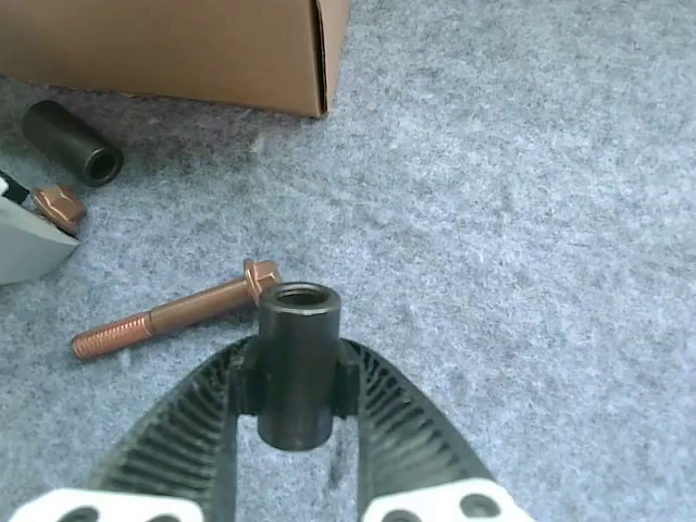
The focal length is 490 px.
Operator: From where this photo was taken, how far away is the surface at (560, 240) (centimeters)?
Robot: 18.4
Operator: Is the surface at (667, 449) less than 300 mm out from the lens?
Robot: Yes
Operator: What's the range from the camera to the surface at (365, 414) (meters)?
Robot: 0.097
